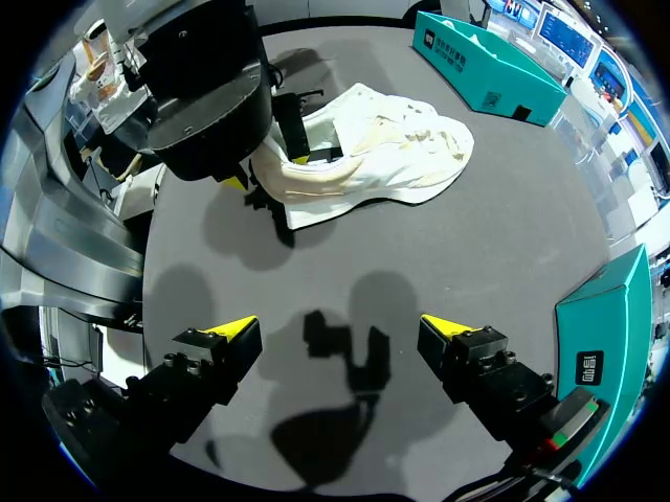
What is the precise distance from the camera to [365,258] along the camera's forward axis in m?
0.24

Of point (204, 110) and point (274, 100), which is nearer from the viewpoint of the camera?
point (204, 110)

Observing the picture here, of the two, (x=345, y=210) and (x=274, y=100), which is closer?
(x=274, y=100)

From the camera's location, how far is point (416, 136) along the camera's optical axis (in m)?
0.19

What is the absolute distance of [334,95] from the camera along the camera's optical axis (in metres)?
0.35

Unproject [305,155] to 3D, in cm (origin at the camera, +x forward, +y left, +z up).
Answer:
(20.1, 3.3, 8.2)

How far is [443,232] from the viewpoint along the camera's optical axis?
0.827 ft

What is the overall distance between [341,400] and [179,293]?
239mm

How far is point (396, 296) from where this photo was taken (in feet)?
0.75

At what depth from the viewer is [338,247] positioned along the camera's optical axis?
0.818ft

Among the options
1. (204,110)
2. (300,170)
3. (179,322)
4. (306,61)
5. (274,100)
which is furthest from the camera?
(306,61)

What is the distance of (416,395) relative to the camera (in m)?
0.19

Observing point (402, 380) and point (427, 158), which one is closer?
point (402, 380)

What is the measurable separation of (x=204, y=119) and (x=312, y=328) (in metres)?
0.21

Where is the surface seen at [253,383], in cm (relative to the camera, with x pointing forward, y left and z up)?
(19.6, 9.5, -15.8)

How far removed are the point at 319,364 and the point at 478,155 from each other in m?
0.38

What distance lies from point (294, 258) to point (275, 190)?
0.08 m

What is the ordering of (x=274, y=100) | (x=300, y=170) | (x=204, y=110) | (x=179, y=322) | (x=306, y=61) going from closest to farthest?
(x=204, y=110) < (x=274, y=100) < (x=300, y=170) < (x=179, y=322) < (x=306, y=61)

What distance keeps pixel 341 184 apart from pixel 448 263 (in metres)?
0.15

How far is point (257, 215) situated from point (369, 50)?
1.827ft

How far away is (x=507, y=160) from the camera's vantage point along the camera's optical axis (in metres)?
0.30

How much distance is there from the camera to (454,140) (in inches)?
8.45

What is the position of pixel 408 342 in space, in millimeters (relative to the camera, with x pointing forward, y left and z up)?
(210, -73, -108)
